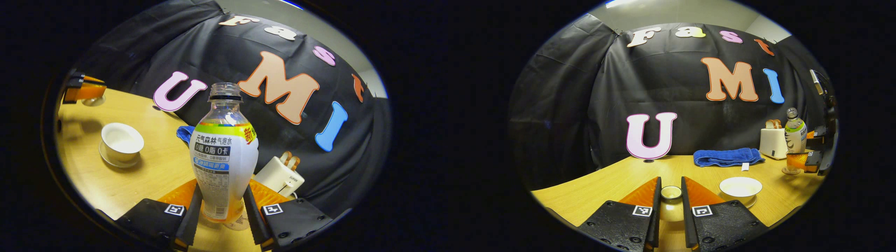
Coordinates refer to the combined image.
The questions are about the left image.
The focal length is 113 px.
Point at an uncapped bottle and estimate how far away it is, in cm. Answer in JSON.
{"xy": [224, 154], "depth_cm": 7.4}
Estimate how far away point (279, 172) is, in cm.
28.9
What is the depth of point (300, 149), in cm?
48.2
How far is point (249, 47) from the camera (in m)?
0.553
